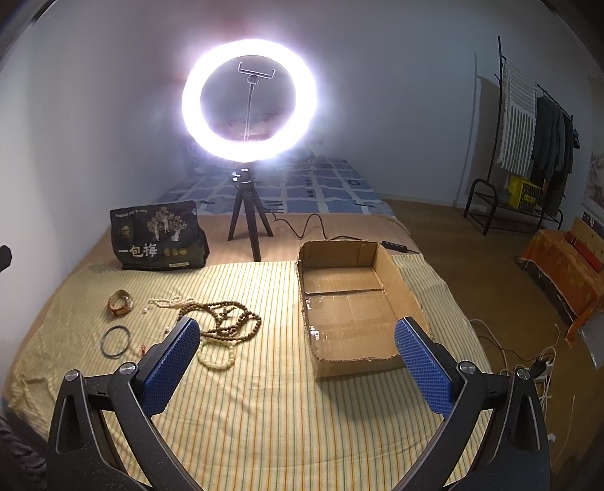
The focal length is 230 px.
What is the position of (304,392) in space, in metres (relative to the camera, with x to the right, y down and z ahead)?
(0.009, 0.186, 0.266)

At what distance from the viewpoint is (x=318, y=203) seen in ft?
2.773

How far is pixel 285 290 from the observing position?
43.2 centimetres

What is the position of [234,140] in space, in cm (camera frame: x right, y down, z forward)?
(-12.6, -22.1, 41.6)

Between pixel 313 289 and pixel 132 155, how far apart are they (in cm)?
87.1

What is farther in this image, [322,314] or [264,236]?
[264,236]

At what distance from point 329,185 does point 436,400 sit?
105.2 centimetres

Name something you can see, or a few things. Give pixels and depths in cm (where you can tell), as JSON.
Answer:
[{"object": "open cardboard box", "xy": [351, 302], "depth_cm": 40.1}, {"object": "clothes rack", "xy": [529, 151]}, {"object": "pale bead bracelet", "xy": [217, 357]}]

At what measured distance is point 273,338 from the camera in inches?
13.38

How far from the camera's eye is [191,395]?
24.7 cm

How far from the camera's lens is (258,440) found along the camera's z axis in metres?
0.207

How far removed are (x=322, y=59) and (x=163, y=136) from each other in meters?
1.242

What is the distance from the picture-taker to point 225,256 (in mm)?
529

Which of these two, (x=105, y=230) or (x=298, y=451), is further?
(x=105, y=230)

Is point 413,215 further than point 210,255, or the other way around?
point 413,215

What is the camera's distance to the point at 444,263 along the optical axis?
3.591ft

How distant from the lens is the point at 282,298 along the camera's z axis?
41.4 cm

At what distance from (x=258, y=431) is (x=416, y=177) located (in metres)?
2.028
